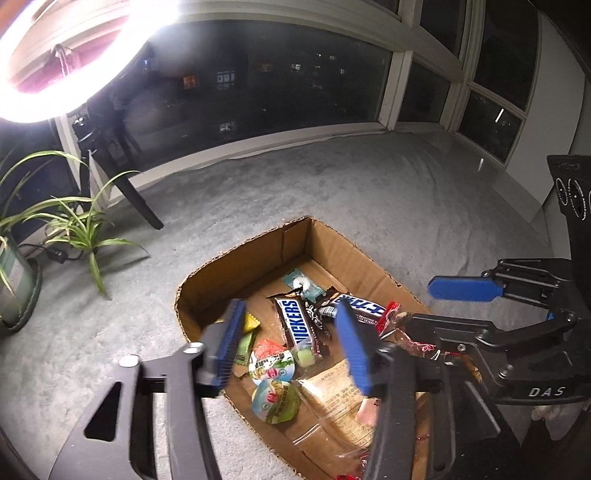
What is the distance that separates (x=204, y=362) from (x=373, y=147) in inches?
25.32

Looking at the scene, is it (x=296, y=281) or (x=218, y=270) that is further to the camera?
(x=296, y=281)

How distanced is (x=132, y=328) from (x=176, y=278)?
0.085m

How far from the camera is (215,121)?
1.347ft

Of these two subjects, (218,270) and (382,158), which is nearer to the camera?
(218,270)

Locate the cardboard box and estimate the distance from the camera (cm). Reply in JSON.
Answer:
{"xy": [259, 255], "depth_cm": 23.5}

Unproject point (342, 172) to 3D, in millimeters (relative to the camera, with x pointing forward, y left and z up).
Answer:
(444, -105, 148)

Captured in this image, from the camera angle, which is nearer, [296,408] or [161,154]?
[296,408]

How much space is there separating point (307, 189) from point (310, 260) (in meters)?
0.163

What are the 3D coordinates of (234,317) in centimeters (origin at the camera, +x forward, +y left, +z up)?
(9.6, 2.5, -3.2)

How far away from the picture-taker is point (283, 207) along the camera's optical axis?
35.3cm

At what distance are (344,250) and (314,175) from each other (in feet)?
0.783

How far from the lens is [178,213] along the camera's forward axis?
330 millimetres

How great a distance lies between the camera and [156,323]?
0.211m

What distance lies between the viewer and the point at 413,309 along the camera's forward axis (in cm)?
18.8

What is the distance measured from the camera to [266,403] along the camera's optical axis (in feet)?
0.475

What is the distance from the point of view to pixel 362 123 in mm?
662

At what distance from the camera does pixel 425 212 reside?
38.4cm
